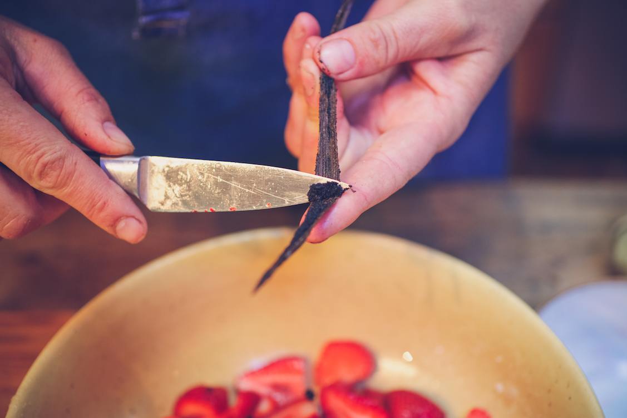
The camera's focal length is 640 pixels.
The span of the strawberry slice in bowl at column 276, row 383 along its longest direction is 0.033 m.
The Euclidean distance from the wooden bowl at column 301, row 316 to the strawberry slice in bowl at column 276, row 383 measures 0.038 m.
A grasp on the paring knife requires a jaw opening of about 0.019 m.
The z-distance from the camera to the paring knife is 0.251 m.
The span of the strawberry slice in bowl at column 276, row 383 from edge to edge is 0.022 m.
